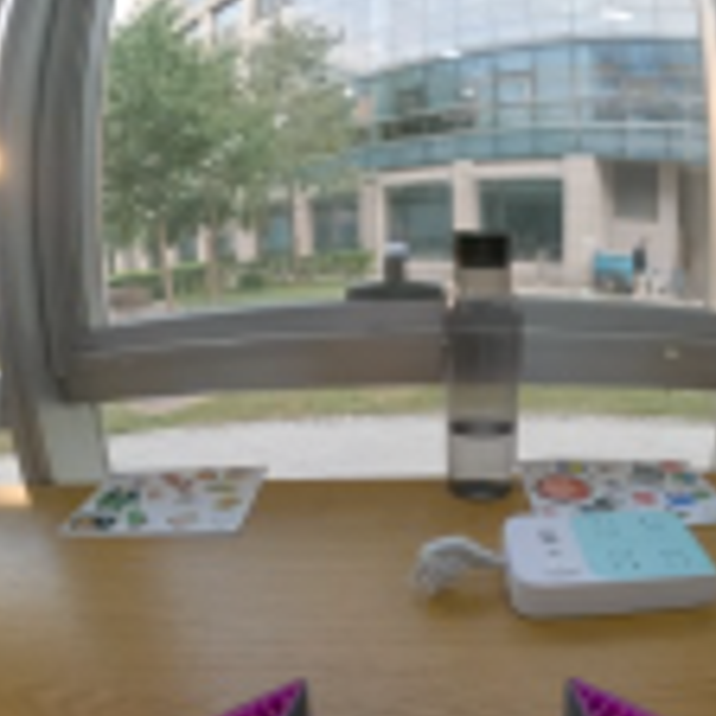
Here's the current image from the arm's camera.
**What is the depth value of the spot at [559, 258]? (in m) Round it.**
~0.72m.

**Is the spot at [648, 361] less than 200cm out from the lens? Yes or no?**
Yes.

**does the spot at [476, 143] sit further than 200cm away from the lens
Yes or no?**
No.

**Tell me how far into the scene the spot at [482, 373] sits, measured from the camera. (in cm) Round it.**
~55cm.

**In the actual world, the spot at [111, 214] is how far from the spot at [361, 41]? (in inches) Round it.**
~17in.

